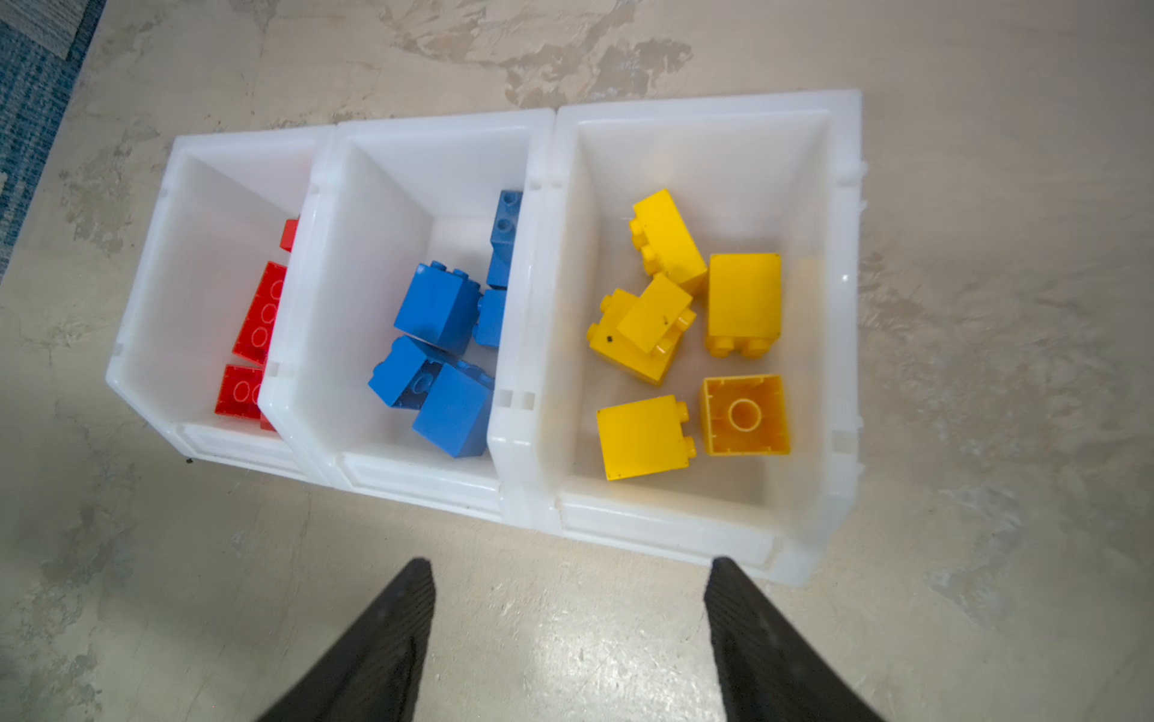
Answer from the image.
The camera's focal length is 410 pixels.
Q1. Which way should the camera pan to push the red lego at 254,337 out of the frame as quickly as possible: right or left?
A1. Right.

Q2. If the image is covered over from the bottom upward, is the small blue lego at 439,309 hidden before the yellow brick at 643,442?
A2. No.

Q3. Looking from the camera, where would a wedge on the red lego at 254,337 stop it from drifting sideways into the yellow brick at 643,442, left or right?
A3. Right.

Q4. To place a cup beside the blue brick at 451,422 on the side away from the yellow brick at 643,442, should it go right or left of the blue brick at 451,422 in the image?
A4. Left.

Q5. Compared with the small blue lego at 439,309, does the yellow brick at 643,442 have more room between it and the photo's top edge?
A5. Yes.

